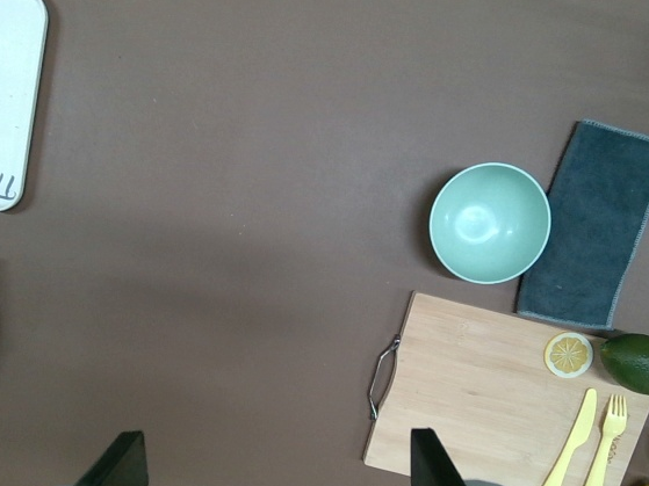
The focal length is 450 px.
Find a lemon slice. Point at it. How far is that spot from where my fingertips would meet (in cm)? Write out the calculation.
Where the fingertips would meet: at (279, 436), depth ≈ 16.4 cm
Lemon slice: at (568, 353), depth ≈ 55.0 cm
Forward = object depth − fingertip depth = 55.0 − 16.4 = 38.6 cm
Right of the fingertips ≈ 33.1 cm
Down from the fingertips ≈ 3.9 cm
Total distance = √(forward² + right² + down²) = √(38.6² + 33.1² + 3.9²) = 51.0 cm
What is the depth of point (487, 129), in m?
0.528
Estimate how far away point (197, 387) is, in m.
0.583
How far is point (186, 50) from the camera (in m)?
0.525
